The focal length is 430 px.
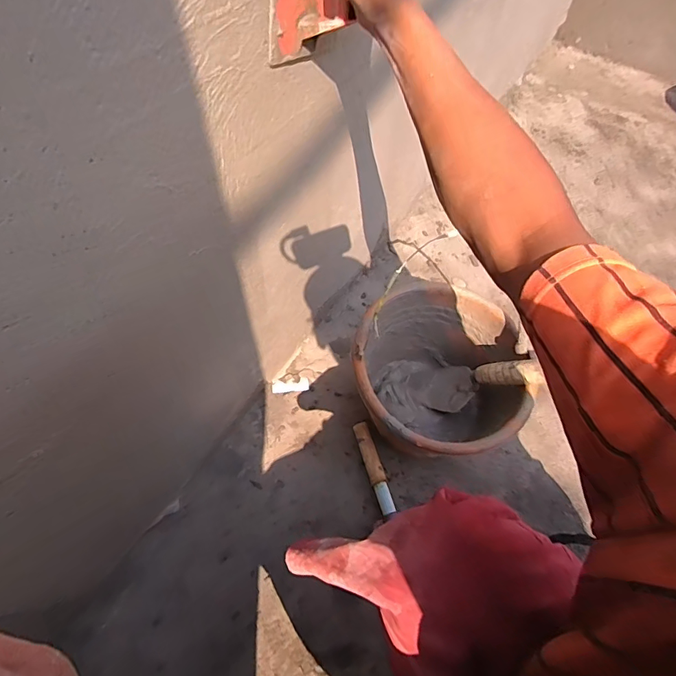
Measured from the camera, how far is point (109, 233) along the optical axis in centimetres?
34.9

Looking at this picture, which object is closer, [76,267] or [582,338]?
[582,338]

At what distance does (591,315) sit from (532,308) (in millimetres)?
42

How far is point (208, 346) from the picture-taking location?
58.8 cm

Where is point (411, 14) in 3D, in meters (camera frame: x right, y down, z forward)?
(0.056, -0.246, 0.329)

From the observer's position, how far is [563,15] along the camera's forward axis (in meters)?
1.43

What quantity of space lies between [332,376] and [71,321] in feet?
1.66

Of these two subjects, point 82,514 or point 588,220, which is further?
point 588,220

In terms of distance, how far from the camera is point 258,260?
1.859 ft

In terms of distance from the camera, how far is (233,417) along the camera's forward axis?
0.74 metres

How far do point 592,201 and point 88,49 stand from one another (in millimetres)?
1158

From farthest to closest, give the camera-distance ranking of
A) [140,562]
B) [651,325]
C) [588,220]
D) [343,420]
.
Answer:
[588,220], [343,420], [140,562], [651,325]

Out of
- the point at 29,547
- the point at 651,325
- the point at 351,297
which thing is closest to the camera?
the point at 651,325

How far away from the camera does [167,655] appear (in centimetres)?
58.1

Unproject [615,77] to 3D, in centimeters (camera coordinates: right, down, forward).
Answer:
(89.5, -83.7, 139.2)

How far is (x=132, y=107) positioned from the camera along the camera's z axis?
0.32 m

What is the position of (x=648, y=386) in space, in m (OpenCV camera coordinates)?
(0.149, 0.023, 0.208)

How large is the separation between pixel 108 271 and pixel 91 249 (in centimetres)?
2.9

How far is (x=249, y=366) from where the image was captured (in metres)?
0.71

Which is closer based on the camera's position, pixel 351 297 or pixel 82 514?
pixel 82 514

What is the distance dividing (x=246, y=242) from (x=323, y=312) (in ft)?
1.15

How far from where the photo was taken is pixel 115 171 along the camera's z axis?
0.33m

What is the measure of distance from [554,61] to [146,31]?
63.18 inches
